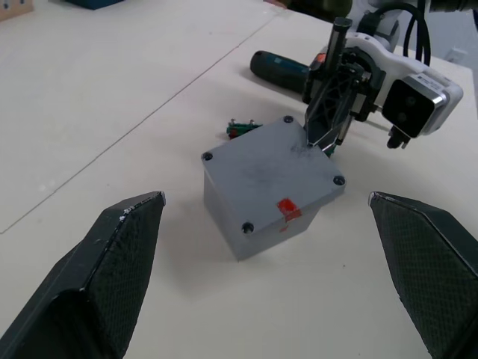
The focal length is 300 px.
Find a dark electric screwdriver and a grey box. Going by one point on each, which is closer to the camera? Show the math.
Dark electric screwdriver: at (280, 69), depth ≈ 40.7 cm
Grey box: at (284, 225), depth ≈ 20.5 cm
Depths: 20.5 < 40.7
Closer to the camera: grey box
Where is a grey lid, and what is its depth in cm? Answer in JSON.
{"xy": [270, 161], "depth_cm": 21.8}
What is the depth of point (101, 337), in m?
0.060
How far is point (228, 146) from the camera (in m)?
0.226
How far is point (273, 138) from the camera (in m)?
0.227
